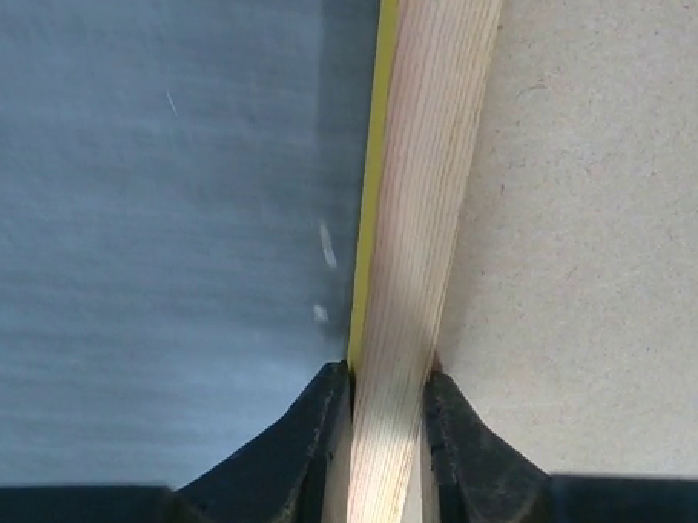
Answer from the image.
Who's farther from the camera here, the spot at pixel (220,240) or the spot at pixel (628,448)?
spot at pixel (628,448)
Depth of the spot at pixel (487,361) from the viewer in m? A rough figure will do.
0.15
depth of the spot at pixel (565,321)
Measure in m. A rough figure will do.
0.14
which is nearer, the spot at pixel (530,255) or the spot at pixel (649,31)
spot at pixel (649,31)
Distance of the spot at pixel (344,183) from the lens in m? A rough figure will do.
0.13
I'd like to know the distance between the spot at pixel (344,183) and the spot at pixel (649,31). Measure in m. A rough figure will do.
0.06
Can you measure the spot at pixel (220,240) to the spot at pixel (628,448) in m? A rough figure will do.
0.12
